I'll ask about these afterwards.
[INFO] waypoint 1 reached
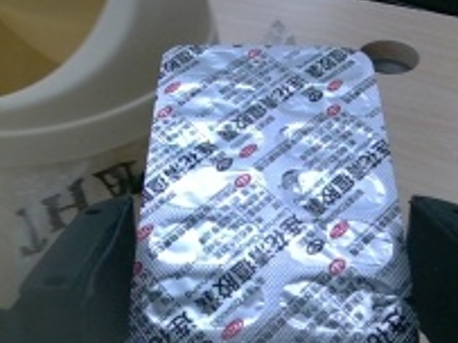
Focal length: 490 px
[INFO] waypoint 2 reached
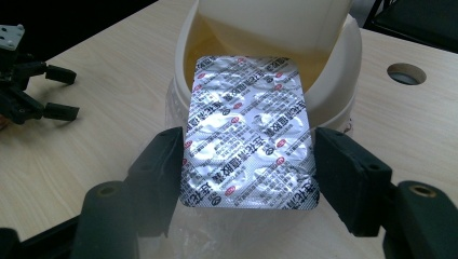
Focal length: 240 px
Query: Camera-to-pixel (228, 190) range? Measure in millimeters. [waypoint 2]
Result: about 80 millimeters
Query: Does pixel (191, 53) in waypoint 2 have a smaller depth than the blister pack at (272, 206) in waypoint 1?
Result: nope
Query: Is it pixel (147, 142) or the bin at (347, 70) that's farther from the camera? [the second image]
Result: pixel (147, 142)
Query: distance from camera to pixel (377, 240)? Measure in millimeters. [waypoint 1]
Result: about 89 millimeters
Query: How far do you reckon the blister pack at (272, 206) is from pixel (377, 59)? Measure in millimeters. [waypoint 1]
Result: about 374 millimeters
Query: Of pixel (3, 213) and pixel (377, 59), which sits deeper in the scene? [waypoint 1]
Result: pixel (377, 59)
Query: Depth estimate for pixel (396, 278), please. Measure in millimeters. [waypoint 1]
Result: about 85 millimeters
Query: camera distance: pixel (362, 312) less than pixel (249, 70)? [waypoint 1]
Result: yep
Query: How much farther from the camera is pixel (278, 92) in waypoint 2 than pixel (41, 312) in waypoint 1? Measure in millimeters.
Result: 36 millimeters
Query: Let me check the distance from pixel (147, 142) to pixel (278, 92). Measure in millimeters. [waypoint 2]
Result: about 253 millimeters
